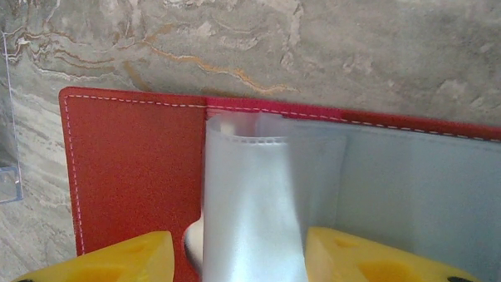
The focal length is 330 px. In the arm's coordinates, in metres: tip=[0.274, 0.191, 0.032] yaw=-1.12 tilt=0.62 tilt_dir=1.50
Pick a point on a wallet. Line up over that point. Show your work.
Wallet: pixel (420, 184)
Spot straight below the gripper: (245, 239)
Error right in the picture ≈ 0.044 m
Error up in the picture ≈ 0.021 m
Picture right, in the arm's axes = (cos(yaw), sin(yaw)) = (cos(-1.12), sin(-1.12)) = (0.436, -0.900)
Picture up, in the arm's axes = (-sin(yaw), cos(yaw)) = (0.900, 0.436)
Move = error right * picture right + error up * picture up = 0.044 * (0.436, -0.900) + 0.021 * (0.900, 0.436) = (0.038, -0.030) m
New position = tip + move = (0.274, 0.191) + (0.038, -0.030) = (0.312, 0.161) m
Distance to move = sqrt(0.038^2 + (-0.030)^2) = 0.048 m
Lined up before the move (within 0.02 m)? 0.048 >= 0.02, so no
